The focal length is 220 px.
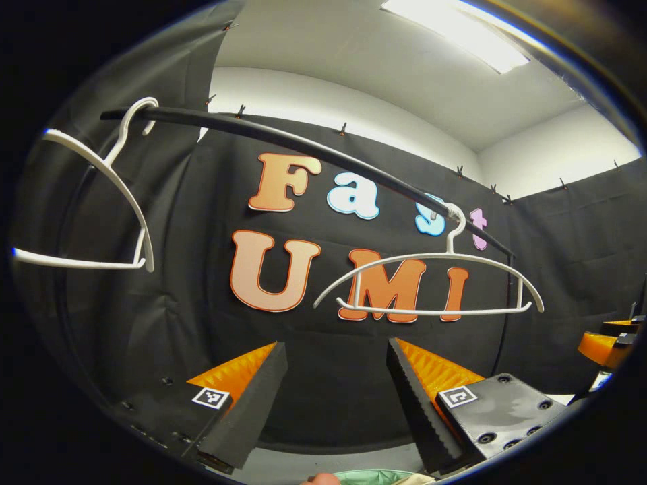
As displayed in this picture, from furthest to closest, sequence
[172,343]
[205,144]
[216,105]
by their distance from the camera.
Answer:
[216,105]
[205,144]
[172,343]

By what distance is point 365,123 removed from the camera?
1529mm

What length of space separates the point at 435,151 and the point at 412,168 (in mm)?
1109

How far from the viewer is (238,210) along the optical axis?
2.586 feet

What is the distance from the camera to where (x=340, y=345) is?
70.8 centimetres

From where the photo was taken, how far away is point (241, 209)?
791mm

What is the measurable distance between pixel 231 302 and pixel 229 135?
0.82m

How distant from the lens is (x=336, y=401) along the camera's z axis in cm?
64.8

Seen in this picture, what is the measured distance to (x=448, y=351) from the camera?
715 mm

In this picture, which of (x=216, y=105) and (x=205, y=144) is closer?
(x=205, y=144)

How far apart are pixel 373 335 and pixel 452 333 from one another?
0.38m

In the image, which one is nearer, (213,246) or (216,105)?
(213,246)

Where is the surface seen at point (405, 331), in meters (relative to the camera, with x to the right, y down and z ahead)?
(0.316, 0.395, 0.734)

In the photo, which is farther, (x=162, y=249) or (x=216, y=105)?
(x=216, y=105)

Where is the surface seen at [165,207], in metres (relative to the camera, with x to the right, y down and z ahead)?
(-0.622, -0.155, 0.668)

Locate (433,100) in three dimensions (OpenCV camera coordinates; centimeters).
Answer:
(106.4, -162.6, 148.8)

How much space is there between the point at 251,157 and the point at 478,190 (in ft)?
4.11

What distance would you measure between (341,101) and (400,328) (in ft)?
6.43

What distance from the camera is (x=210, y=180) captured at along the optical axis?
30.97 inches

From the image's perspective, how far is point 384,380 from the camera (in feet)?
2.23

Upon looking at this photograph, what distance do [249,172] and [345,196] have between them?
0.42 metres

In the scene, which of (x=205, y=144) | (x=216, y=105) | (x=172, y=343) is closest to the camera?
(x=172, y=343)

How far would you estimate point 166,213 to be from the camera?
671mm
